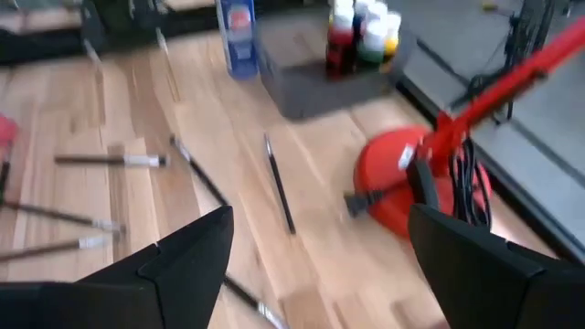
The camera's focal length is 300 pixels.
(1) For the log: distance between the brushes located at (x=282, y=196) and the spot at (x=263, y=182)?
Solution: 3.1 cm.
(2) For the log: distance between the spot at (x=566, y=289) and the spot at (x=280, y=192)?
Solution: 28.8 cm.
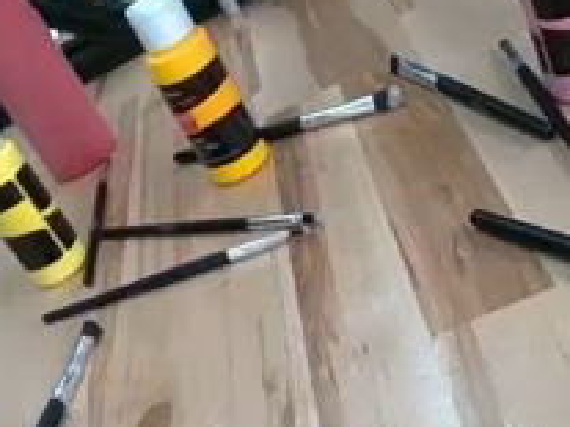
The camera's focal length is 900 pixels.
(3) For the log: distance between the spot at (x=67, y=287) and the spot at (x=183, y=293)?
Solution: 8.9 cm.
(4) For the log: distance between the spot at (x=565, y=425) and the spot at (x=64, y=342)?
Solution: 24.5 cm.
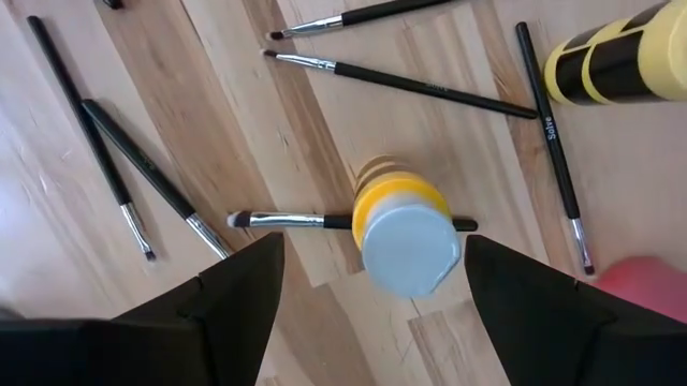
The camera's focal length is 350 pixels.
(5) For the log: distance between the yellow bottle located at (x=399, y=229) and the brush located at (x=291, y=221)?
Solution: 10.8 cm.
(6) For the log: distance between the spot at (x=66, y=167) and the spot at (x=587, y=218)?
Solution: 29.6 cm.
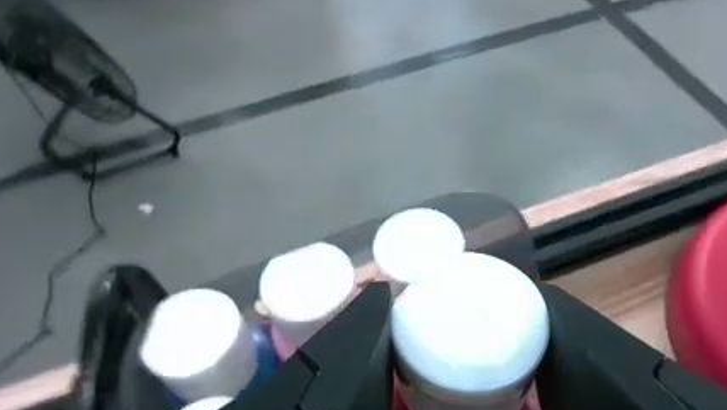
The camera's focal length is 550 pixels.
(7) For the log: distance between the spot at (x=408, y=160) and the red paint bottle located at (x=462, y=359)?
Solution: 145.3 cm.
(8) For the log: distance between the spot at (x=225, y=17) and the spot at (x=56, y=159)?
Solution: 81.4 cm.
